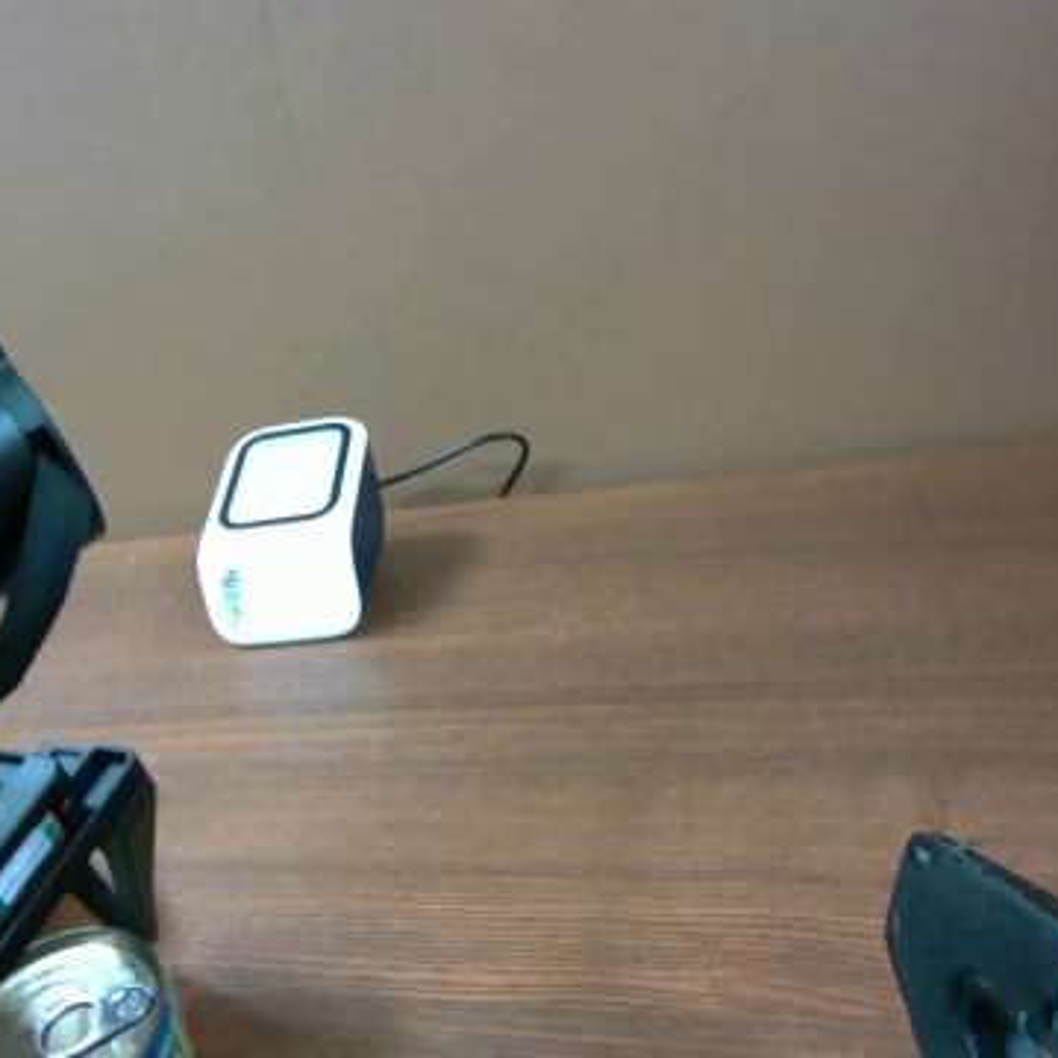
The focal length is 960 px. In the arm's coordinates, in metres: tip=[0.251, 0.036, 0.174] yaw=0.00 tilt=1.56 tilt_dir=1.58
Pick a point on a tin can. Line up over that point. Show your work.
Tin can: pixel (51, 997)
Going straight down, the gripper lands: below the picture
Gap right in the picture ~ -0.124 m
Gap up in the picture ~ 0.095 m
Picture right, in the arm's axes = (cos(yaw), sin(yaw)) = (cos(0.00), sin(0.00)) = (1.000, 0.000)
Picture up, in the arm's axes = (-sin(yaw), cos(yaw)) = (0.000, 1.000)
Move = gap right * picture right + gap up * picture up = -0.124 * (1.000, 0.000) + 0.095 * (0.000, 1.000) = (-0.124, 0.095) m
Target = tip + move = (0.251, 0.036) + (-0.124, 0.095) = (0.127, 0.131) m
Length of the move = sqrt((-0.124)**2 + 0.095**2) = 0.156 m
Lined up to begin with (within 0.02 m)? 0.156 >= 0.02, so no
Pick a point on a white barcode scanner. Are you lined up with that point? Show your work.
White barcode scanner: pixel (295, 524)
Going straight down, the gripper lands: below the picture
Gap right in the picture ~ -0.108 m
Gap up in the picture ~ 0.399 m
Picture right, in the arm's axes = (cos(yaw), sin(yaw)) = (cos(0.00), sin(0.00)) = (1.000, 0.000)
Picture up, in the arm's axes = (-sin(yaw), cos(yaw)) = (0.000, 1.000)
Move = gap right * picture right + gap up * picture up = -0.108 * (1.000, 0.000) + 0.399 * (0.000, 1.000) = (-0.108, 0.399) m
Target = tip + move = (0.251, 0.036) + (-0.108, 0.399) = (0.143, 0.435) m
Length of the move = sqrt((-0.108)**2 + 0.399**2) = 0.413 m
Lined up (within 0.02 m)? 0.413 >= 0.02, so no
